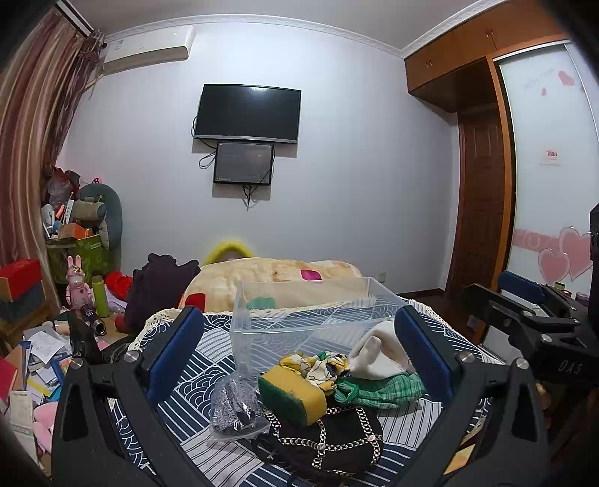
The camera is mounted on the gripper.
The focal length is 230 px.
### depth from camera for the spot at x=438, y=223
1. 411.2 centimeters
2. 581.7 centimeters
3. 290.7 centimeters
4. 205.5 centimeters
4. 205.5 centimeters

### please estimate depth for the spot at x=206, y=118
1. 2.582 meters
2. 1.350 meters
2. 1.350 meters

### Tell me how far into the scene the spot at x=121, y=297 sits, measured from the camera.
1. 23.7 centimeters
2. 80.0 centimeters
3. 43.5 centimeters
2. 80.0 centimeters

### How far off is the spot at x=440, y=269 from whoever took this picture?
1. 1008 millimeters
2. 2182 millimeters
2. 2182 millimeters

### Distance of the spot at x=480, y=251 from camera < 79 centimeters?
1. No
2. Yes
1. No

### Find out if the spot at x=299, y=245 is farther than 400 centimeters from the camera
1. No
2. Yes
1. No

